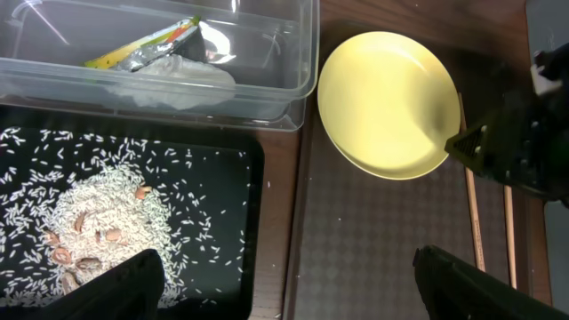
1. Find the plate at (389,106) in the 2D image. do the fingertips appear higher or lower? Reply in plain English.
The fingertips are lower in the 2D image.
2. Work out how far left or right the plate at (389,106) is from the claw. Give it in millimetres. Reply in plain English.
The lateral move that lines the hand up with the plate at (389,106) is 130 mm to the right.
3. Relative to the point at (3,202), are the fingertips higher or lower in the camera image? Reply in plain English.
The fingertips are lower in the camera image.
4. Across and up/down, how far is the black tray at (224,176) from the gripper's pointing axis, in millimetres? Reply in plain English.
In the tool frame, pointing the fingers straight at the black tray at (224,176) calls for a shift of 67 mm to the left and 81 mm down.
